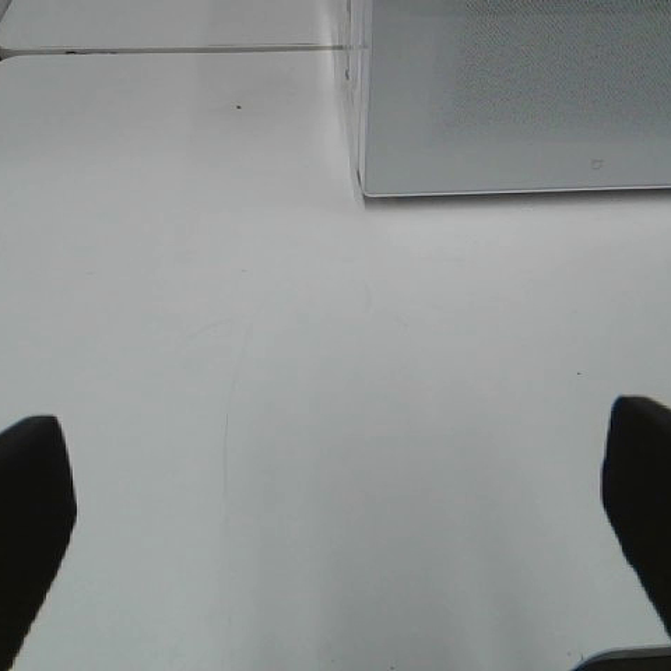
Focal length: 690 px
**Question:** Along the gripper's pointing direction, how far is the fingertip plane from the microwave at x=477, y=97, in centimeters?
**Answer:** 39.6 cm.

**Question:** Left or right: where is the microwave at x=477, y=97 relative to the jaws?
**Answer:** Right.

